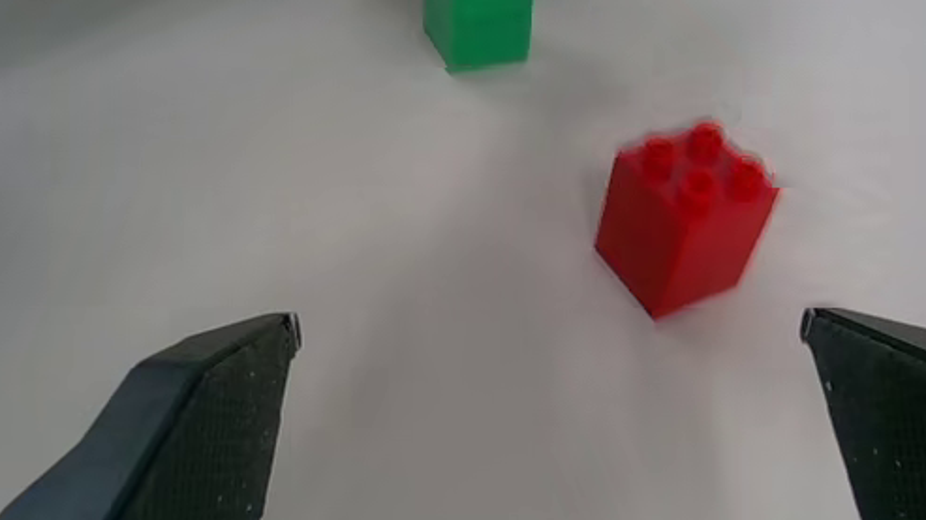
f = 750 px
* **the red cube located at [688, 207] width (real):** 47 mm
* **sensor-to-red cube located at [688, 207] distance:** 178 mm
